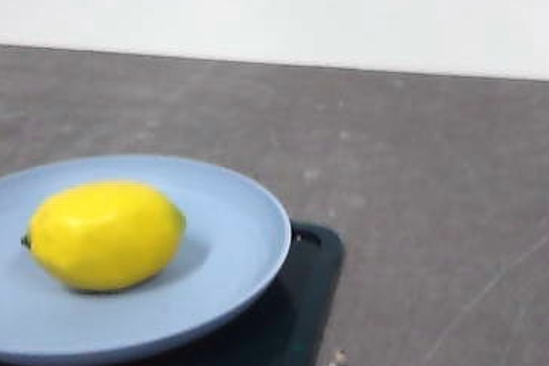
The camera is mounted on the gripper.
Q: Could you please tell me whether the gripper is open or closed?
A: I'm afraid no gripper is visible in this photo, so I can't tell whether it is open or closed.
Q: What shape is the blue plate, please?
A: Round, with a shallow rim
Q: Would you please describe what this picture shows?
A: A yellow lemon sits on a light blue plate, which rests partly over a dark board or tray on a grey-brown surface with a white area behind it.
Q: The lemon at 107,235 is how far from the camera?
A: 0.334 metres
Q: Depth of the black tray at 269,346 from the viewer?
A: 0.334 metres
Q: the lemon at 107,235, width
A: 0.075 metres
